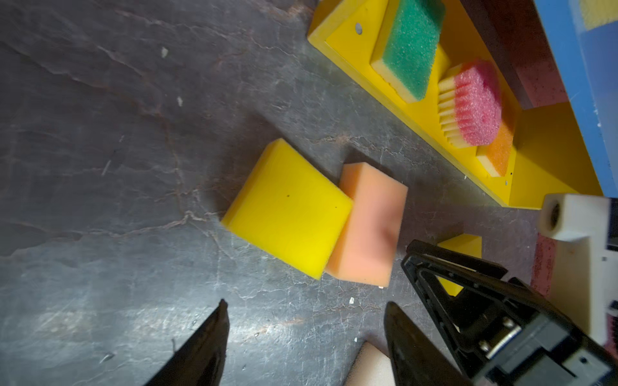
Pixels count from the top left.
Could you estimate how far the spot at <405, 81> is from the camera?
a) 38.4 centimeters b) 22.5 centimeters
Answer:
b)
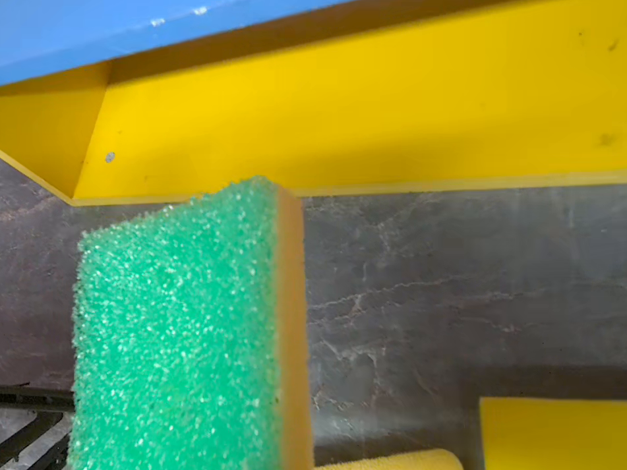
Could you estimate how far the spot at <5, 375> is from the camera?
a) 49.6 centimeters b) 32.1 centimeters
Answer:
b)
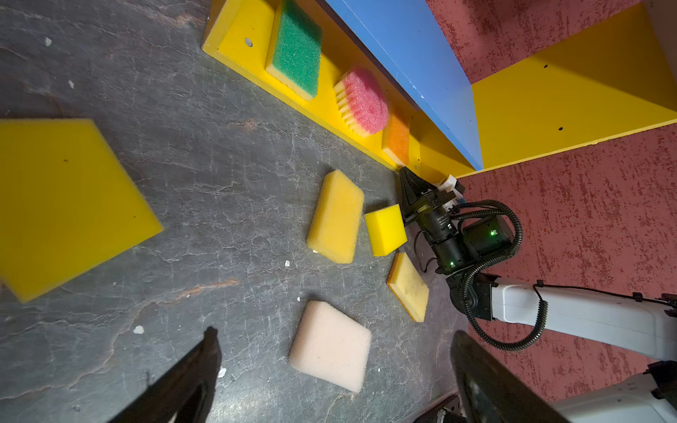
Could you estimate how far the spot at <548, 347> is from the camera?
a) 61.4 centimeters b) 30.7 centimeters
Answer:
a)
